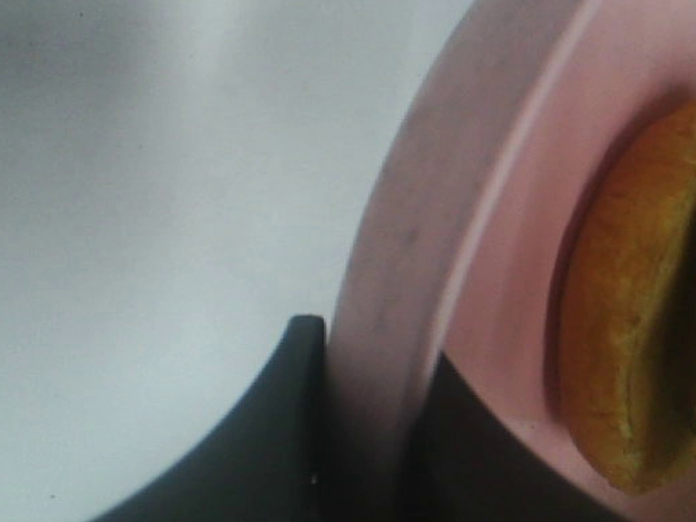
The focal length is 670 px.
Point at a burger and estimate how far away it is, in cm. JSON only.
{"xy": [657, 294], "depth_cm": 14.3}
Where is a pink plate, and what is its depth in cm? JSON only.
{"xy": [421, 203], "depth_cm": 8.2}
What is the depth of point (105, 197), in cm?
21.8
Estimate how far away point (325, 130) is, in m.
0.270
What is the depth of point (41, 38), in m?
0.198
